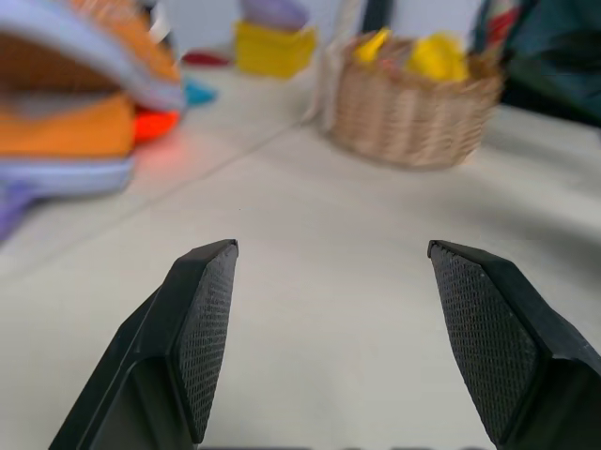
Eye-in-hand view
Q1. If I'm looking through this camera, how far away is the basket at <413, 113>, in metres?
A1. 0.381 metres, roughly.

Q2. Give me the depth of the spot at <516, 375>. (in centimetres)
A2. That's 6.4 centimetres.

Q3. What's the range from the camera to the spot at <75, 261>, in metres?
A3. Roughly 0.253 metres.

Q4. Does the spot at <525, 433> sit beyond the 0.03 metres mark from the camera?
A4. Yes.

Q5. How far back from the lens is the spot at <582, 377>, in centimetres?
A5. Depth: 5.7 centimetres.

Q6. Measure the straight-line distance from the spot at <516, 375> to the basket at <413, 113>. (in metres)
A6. The distance is about 0.356 metres.

